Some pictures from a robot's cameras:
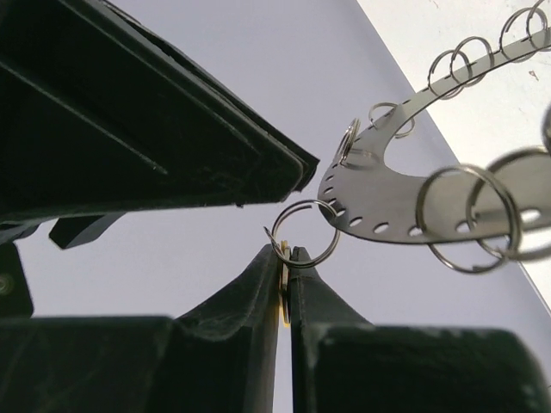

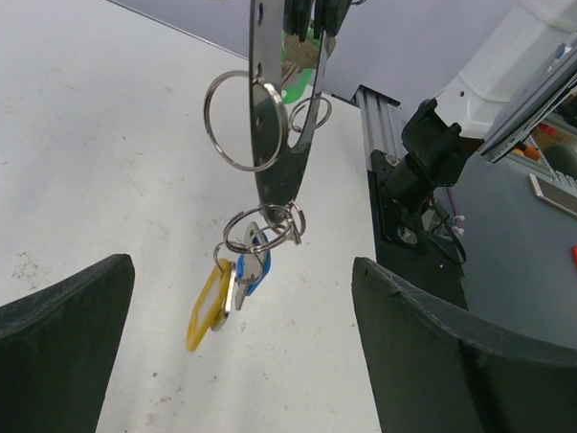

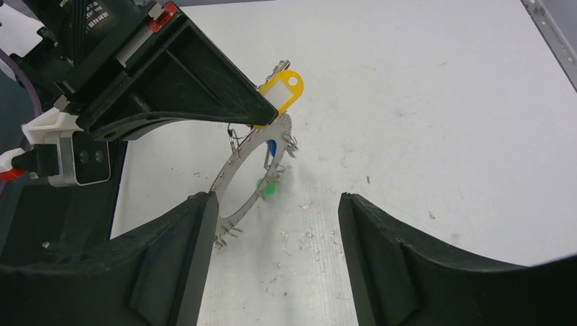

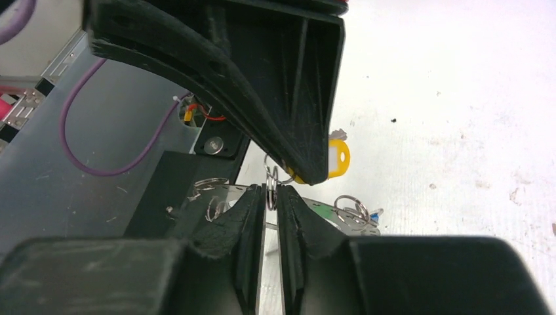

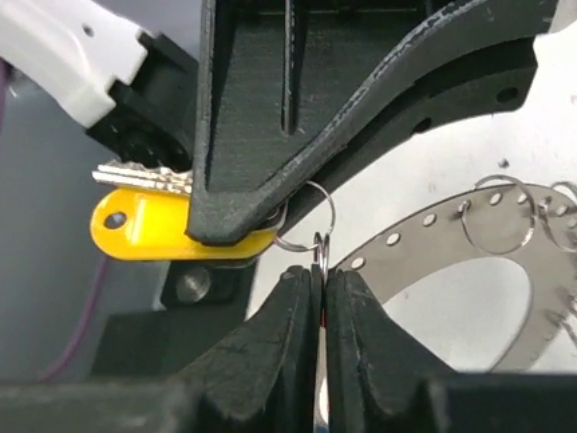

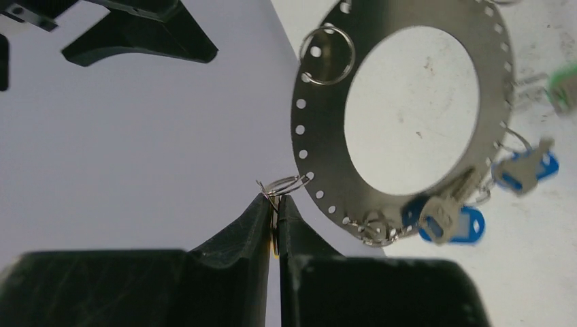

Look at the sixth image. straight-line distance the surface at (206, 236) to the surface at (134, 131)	0.273 m
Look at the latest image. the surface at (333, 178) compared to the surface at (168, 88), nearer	the surface at (333, 178)
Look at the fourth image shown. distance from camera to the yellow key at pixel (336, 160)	0.164 m
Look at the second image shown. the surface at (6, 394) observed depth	0.071 m
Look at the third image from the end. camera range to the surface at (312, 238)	0.078 m
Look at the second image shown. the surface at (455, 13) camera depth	0.735 m
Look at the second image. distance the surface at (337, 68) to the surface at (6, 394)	0.826 m
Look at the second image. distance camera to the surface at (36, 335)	0.081 m
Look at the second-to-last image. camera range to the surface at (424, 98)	0.171 m
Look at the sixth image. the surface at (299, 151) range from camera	0.151 m
